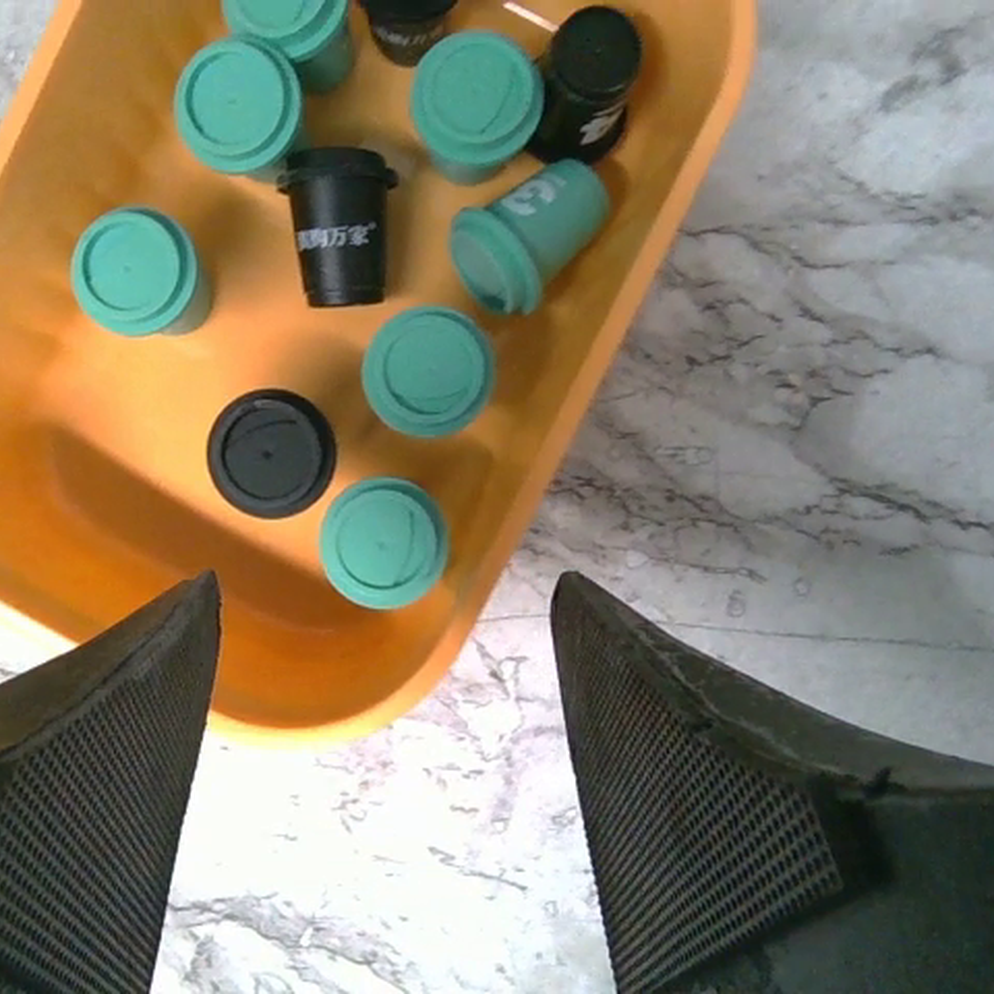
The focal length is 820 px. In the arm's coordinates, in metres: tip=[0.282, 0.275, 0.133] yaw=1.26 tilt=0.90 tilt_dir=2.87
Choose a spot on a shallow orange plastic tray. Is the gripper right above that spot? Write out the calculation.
Shallow orange plastic tray: pixel (46, 471)
Going straight down, the gripper lands at: (392, 571)
Gap right in the picture: about -0.115 m
Gap up in the picture: about 0.030 m
Picture right, in the arm's axes = (cos(yaw), sin(yaw)) = (cos(1.26), sin(1.26)) = (0.306, 0.952)
Picture up, in the arm's axes = (-sin(yaw), cos(yaw)) = (-0.952, 0.306)
Move = gap right * picture right + gap up * picture up = -0.115 * (0.306, 0.952) + 0.030 * (-0.952, 0.306) = (-0.064, -0.100) m
Goal = tip + move = (0.282, 0.275) + (-0.064, -0.100) = (0.218, 0.175) m
Length of the move = sqrt((-0.064)^2 + (-0.100)^2) = 0.119 m
Lined up (within 0.02 m)? 0.119 >= 0.02, so no
